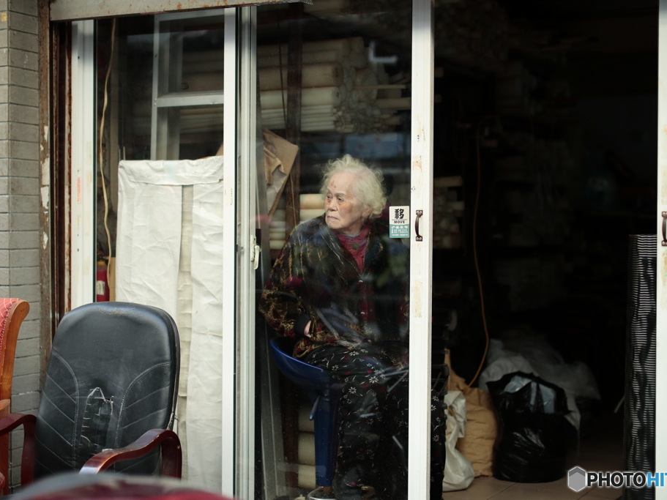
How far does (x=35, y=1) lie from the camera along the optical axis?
413 centimetres

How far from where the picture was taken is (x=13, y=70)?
403 cm

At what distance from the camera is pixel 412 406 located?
3521mm

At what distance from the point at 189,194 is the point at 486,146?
290 cm

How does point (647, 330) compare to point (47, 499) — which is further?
point (647, 330)

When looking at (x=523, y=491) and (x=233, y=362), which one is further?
(x=523, y=491)

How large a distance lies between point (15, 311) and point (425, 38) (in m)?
2.10

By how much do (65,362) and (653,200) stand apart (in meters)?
6.18

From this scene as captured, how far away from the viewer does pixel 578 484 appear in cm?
463

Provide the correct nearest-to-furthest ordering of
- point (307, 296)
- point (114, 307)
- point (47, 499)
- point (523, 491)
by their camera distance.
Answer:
1. point (47, 499)
2. point (114, 307)
3. point (307, 296)
4. point (523, 491)

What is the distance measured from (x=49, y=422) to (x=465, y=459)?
2485 millimetres

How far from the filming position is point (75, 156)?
13.9ft

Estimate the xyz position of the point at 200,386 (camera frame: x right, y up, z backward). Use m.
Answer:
(-0.67, -0.68, -4.00)

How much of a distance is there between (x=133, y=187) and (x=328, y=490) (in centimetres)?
181

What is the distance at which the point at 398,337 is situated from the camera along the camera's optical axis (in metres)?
3.57

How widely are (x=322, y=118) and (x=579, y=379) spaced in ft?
9.76

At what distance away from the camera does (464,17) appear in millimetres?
5275

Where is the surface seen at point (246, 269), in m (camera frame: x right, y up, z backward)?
(-0.42, -0.09, -3.85)

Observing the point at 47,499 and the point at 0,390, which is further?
the point at 0,390

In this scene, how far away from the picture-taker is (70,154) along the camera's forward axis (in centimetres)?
426

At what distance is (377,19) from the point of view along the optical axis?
3.62 meters

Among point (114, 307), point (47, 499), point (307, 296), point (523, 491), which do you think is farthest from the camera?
point (523, 491)

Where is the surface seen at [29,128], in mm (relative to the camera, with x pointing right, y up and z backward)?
(-1565, 626, -4118)
